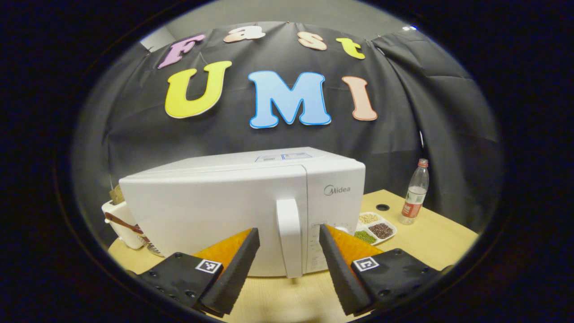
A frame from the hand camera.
Would you say pixel <169, 189> or pixel <269, 111> is farther from the camera? Use a full sentence.
Looking at pixel <169, 189> and pixel <269, 111>, the one further back is pixel <269, 111>.
Is the microwave at <242, 202> less than 7 cm from the camera? (Y/N)
N
Out of pixel <320, 115> and pixel <199, 184>, which is closer in? Use a full sentence.
Comparing how far pixel <320, 115> and pixel <199, 184> are from the camera, the nearer is pixel <199, 184>.
